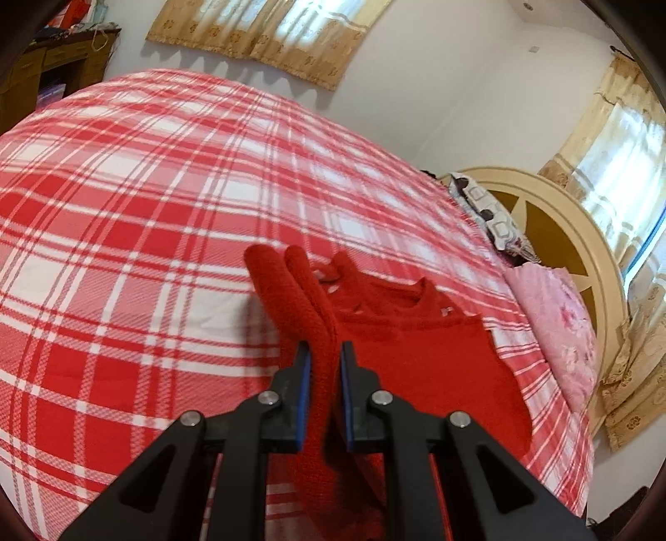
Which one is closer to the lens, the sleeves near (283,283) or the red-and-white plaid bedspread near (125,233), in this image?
sleeves
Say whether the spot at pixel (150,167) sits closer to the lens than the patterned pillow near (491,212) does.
yes
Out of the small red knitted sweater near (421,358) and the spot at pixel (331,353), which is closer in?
spot at pixel (331,353)
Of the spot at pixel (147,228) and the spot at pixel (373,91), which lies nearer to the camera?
spot at pixel (147,228)
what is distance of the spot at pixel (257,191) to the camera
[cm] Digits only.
29.5
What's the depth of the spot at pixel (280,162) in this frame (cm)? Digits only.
38.9
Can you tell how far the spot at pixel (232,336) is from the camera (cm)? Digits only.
17.0
